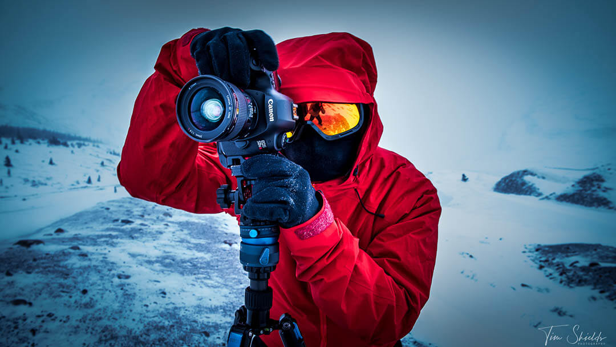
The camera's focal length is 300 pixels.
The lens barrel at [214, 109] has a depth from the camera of 46.9 cm.
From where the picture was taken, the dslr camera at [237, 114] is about 45.3 cm away.
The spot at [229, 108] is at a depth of 44.4 cm.
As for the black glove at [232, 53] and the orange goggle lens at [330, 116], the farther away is the orange goggle lens.
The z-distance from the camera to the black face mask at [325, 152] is 75.1 cm.
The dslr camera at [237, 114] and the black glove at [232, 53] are 12.5 cm apart.
